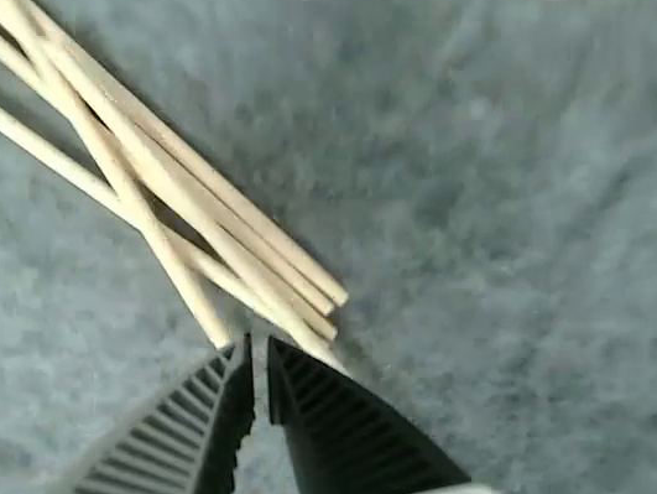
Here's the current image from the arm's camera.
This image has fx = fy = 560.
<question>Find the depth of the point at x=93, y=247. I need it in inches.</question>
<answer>About 6.7 in</answer>
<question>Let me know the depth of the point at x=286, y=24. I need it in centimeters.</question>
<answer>About 15.9 cm</answer>
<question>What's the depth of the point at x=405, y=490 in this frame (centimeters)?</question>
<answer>About 8.2 cm</answer>
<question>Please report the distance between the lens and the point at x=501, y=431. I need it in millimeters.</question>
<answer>About 171 mm</answer>
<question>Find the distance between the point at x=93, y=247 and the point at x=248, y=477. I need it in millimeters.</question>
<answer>About 88 mm</answer>
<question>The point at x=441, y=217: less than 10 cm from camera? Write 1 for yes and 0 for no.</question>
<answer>0</answer>
